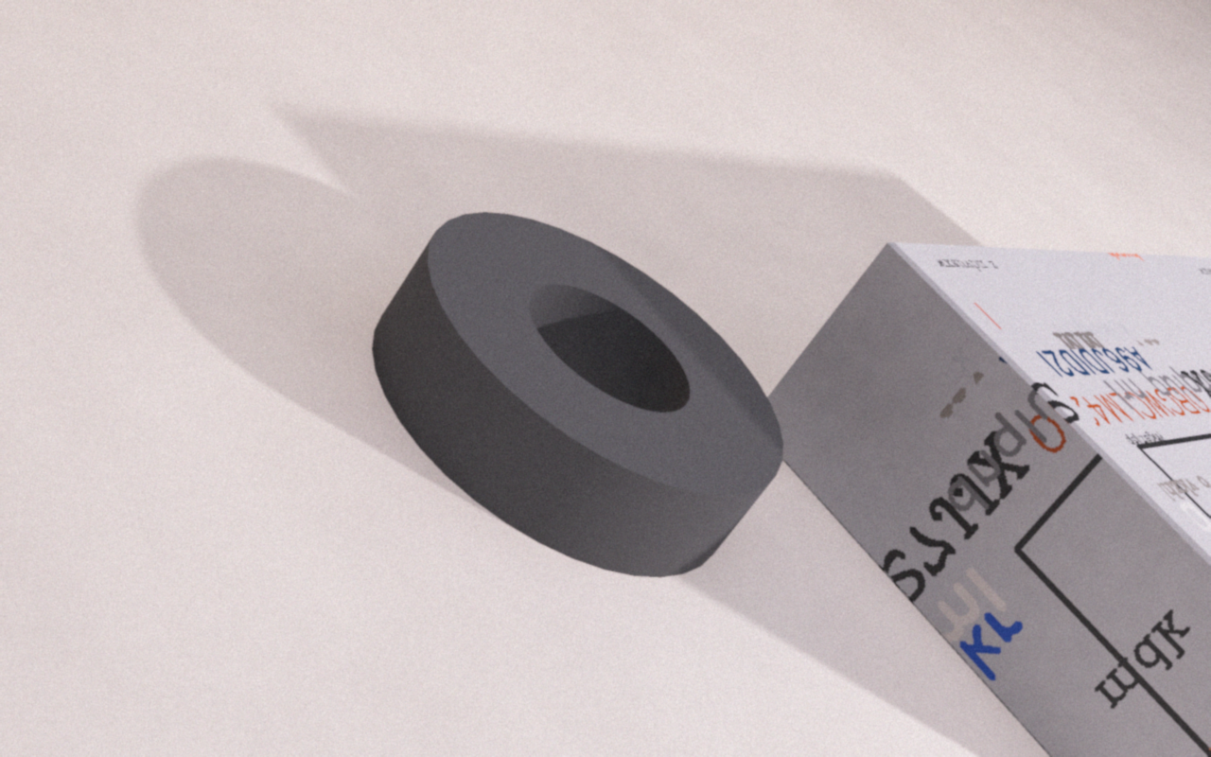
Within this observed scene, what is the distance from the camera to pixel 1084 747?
341 millimetres

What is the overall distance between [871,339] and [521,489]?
3.58 inches

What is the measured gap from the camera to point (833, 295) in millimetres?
461

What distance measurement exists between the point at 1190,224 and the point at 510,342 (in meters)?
0.472

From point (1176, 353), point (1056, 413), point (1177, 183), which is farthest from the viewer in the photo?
point (1177, 183)

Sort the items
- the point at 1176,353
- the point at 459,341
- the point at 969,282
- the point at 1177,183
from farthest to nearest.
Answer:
the point at 1177,183 → the point at 1176,353 → the point at 969,282 → the point at 459,341

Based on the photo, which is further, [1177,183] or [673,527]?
[1177,183]

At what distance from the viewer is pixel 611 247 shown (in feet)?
1.347

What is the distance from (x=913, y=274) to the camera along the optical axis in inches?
14.10

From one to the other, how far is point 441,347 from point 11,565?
87mm

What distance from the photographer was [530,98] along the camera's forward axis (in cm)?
45.0

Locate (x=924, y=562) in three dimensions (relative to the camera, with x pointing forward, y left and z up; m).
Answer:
(0.359, -0.059, -0.034)

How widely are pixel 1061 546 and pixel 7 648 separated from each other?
18.9 centimetres

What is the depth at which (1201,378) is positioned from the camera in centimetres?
40.3

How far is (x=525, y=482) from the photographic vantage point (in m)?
0.302

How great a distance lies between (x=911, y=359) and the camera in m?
0.359

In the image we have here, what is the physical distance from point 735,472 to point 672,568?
0.062ft

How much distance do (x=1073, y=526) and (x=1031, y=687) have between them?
30 millimetres

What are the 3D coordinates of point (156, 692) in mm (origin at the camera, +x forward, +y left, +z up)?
(234, 54, -38)

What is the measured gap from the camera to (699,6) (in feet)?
1.916

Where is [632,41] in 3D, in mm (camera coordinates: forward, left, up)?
(523, -7, 90)

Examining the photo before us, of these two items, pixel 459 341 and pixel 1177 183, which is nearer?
pixel 459 341
